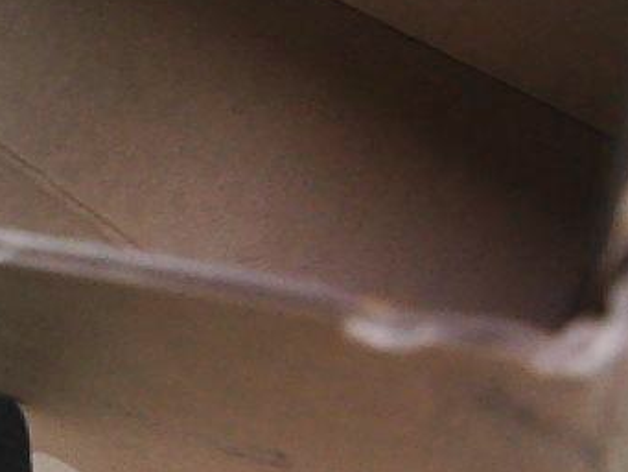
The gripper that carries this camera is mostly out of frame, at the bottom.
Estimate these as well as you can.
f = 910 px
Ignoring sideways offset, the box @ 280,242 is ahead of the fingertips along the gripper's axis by 13.9 cm.
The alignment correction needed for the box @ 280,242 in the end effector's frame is 1.9 cm to the left and 2.3 cm down.
